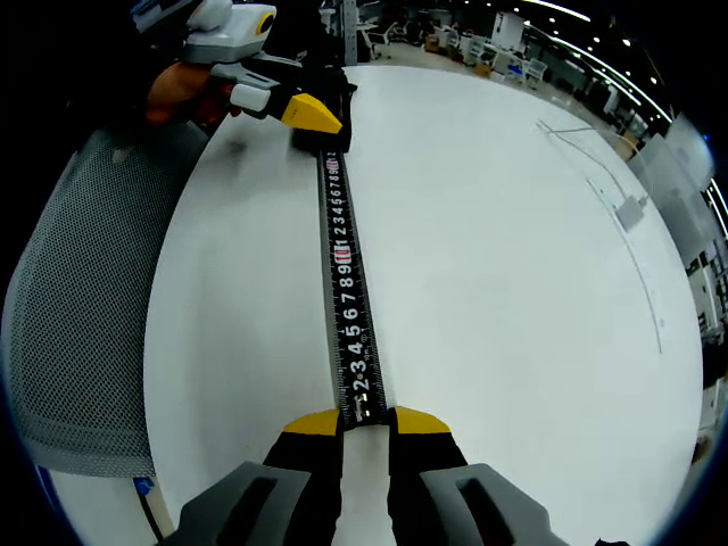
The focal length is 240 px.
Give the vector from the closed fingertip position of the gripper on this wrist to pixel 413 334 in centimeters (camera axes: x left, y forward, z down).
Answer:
(-2.4, 1.6, -3.5)

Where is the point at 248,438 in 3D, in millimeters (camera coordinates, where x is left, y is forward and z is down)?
(73, 116, 92)

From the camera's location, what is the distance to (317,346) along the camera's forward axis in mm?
139

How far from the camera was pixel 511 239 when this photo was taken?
0.169m

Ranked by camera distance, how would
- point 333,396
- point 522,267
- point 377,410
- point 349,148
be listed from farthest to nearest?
point 349,148 → point 522,267 → point 333,396 → point 377,410

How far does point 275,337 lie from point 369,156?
0.593 feet

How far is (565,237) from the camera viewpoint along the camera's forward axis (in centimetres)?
17.4

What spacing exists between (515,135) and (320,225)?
308mm

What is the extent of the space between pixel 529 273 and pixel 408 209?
0.109 meters

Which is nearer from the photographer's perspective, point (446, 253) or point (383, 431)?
point (383, 431)

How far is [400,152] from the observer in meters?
0.208

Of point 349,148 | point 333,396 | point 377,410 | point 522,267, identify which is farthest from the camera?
point 349,148

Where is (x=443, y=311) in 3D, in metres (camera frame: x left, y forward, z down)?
(-0.049, 0.147, 0.013)

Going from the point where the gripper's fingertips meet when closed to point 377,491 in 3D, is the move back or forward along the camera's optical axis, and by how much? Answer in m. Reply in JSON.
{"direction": "back", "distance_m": 0.021}

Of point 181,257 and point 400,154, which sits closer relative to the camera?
point 181,257

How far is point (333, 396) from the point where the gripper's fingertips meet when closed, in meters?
0.023

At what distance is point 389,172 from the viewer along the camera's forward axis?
0.196 meters

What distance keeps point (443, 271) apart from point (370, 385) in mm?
90

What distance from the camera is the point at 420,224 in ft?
0.566

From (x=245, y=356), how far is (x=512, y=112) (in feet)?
1.678

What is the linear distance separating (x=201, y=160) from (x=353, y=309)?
29.0 centimetres

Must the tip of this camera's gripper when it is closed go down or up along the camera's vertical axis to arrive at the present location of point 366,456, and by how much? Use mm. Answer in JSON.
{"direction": "down", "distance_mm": 32}

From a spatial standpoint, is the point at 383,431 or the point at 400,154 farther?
the point at 400,154

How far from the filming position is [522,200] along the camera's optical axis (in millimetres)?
188

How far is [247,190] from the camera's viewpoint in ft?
0.635

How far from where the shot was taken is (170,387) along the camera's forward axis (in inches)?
4.87

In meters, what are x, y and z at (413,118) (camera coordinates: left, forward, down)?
(-0.058, 0.236, -0.210)
